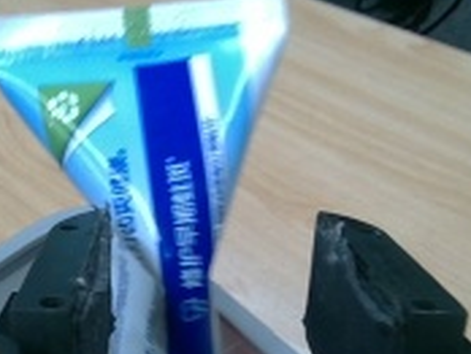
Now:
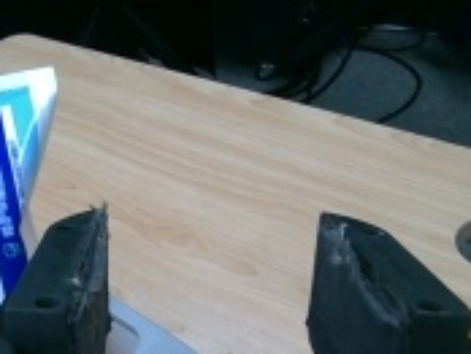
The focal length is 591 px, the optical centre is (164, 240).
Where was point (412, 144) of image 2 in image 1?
out of view
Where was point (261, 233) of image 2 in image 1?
[426, 227]
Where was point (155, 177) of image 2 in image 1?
[287, 133]
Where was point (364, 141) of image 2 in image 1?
out of view
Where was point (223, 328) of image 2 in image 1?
hidden
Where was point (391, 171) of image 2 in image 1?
out of view
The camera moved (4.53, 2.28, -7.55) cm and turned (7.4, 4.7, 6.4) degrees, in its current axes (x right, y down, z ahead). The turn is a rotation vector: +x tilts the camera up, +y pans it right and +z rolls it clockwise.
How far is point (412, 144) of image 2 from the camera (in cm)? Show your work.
Match in image 1: out of view, so can't triangulate
Depth by eye: about 42.1 cm
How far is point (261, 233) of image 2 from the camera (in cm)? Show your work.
Match in image 1: (426, 227)
Lens distortion: small
With the camera's turn undone = (426, 227) rotated by (-7.4, -4.7, -6.4) degrees = (372, 277)
Parallax in x = 372 - 261 = 111 px
Pixels from centre = 372 - 164 = 208 px
Depth = (focal length * move right - pixels from centre * move ahead) / parallax = (591 * 4.53 - 208 * (-7.55)) / 111 = (2677.23 - (-1570.4)) / 111 = 4247.63 / 111 = 38.3 cm
